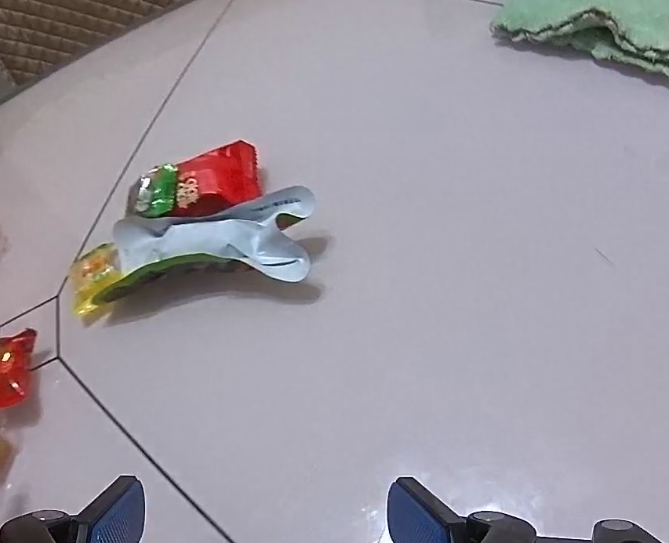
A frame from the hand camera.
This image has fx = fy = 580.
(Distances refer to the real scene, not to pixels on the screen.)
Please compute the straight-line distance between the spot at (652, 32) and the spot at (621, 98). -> About 2.0 in
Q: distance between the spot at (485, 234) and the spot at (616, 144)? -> About 3.7 in
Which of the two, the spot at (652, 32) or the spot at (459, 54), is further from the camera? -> The spot at (459, 54)
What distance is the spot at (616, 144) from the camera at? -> About 10.7 in
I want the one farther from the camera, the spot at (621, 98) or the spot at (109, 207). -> The spot at (109, 207)
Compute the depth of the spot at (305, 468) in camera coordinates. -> About 8.2 in
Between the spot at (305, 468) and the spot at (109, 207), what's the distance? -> About 8.7 in
